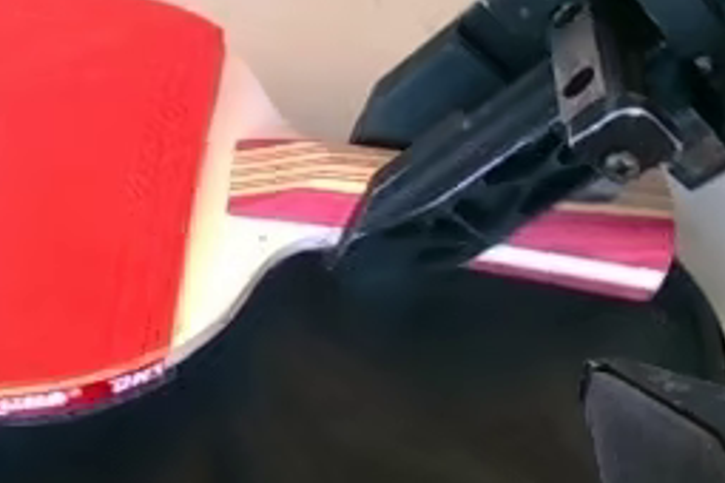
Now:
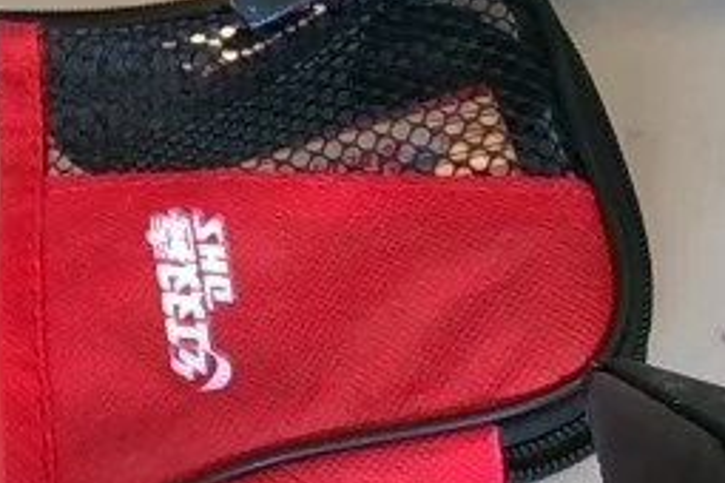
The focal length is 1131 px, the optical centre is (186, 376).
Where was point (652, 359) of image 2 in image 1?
out of view
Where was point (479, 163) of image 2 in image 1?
hidden
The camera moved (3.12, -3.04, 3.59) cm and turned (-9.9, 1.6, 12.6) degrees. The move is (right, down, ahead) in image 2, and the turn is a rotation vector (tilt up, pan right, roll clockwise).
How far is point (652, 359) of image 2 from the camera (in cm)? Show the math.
Match in image 1: out of view, so can't triangulate
Estimated depth ~ 20.8 cm
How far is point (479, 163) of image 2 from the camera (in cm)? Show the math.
Match in image 1: hidden, so can't triangulate
Estimated depth ~ 21.8 cm
